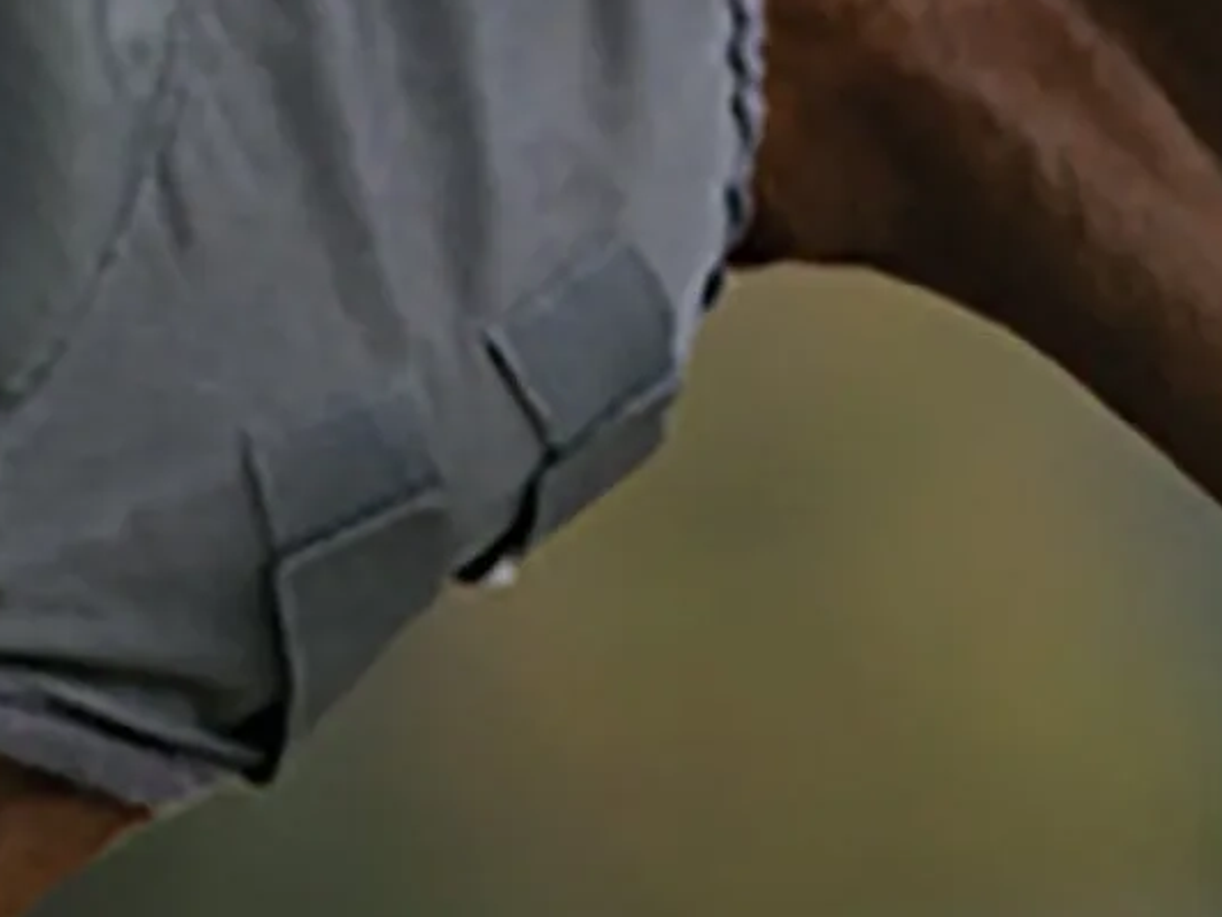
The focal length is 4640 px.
the fabric tab strap near (345, 548) camera depth (centimeters): 116.1
the fabric tab strap near (345, 548) est. width (centimeters): 4.4
